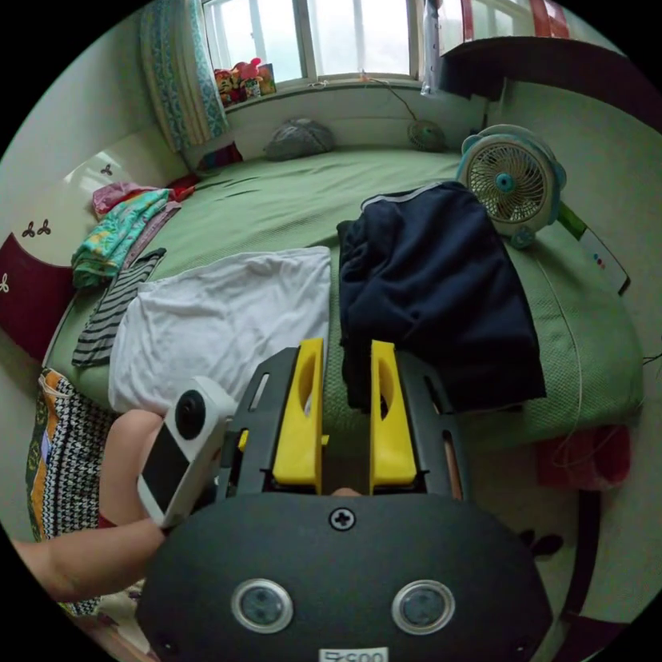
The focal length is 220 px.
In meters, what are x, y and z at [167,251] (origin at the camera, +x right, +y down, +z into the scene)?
(-0.599, -0.297, 0.680)

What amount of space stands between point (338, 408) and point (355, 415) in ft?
0.085

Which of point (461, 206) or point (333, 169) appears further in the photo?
point (333, 169)

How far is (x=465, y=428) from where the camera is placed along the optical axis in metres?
0.273

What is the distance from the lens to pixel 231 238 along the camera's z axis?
611 millimetres

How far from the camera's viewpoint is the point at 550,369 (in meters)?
0.267

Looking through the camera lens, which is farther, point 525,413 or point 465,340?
point 525,413

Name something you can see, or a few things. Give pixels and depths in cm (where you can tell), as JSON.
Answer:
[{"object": "small fan", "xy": [512, 176], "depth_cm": 35.8}, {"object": "grey cushion", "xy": [297, 136]}, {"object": "green bed", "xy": [285, 193], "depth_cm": 77.0}, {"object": "patterned bag", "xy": [68, 457]}, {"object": "white t-shirt", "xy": [220, 321], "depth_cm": 43.8}, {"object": "colourful folded quilt", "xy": [120, 233]}]

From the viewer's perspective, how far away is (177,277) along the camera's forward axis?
21.44 inches

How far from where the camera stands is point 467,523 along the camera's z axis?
3.6 centimetres

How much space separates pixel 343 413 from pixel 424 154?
1.399 meters

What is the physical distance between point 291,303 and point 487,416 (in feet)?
1.269

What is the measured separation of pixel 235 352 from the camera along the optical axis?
1.254 feet

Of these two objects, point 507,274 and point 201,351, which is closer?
point 507,274

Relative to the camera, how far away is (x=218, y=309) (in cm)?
45.1

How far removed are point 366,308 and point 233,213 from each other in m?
0.789

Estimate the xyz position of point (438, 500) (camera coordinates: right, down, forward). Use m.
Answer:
(0.027, 0.043, 0.042)

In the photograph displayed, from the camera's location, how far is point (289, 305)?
417 millimetres
